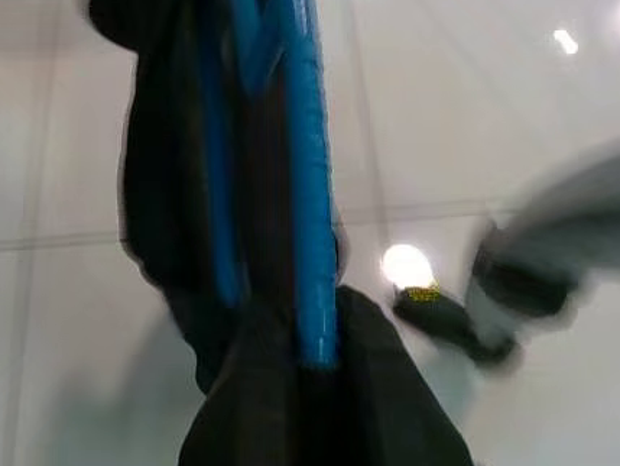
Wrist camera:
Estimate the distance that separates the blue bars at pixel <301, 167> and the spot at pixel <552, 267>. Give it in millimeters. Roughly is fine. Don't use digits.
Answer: four hundred thirty-seven millimetres
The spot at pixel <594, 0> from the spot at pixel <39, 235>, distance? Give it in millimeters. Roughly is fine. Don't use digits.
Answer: one thousand twenty-three millimetres
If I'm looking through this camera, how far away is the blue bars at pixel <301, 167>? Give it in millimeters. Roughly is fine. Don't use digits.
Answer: one hundred millimetres
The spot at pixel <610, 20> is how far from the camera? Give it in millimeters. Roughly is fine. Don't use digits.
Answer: one thousand fifty-nine millimetres
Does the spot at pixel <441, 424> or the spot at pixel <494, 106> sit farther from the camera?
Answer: the spot at pixel <494, 106>
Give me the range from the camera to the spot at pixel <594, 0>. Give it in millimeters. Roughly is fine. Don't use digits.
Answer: one thousand eighty-two millimetres
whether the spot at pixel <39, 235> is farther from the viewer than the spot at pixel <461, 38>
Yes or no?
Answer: no
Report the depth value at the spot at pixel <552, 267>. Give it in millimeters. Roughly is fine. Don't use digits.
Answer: four hundred eighty-nine millimetres
